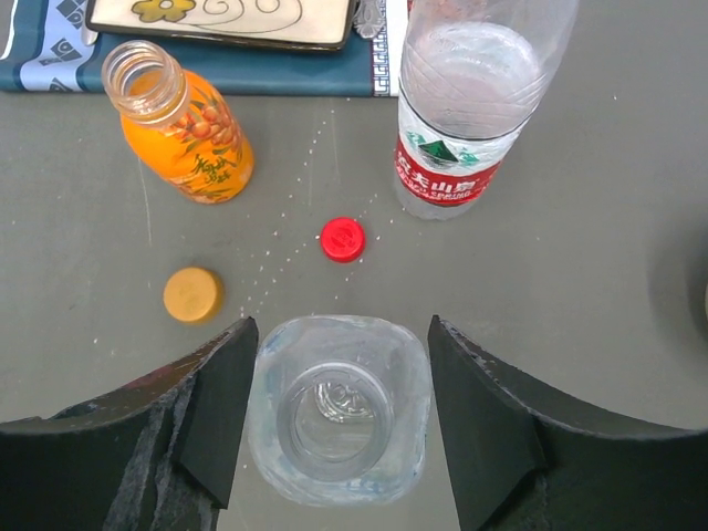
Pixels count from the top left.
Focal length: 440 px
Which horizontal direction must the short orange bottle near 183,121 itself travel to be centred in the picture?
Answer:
Right.
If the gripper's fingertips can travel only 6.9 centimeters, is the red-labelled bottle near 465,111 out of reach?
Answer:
Yep.
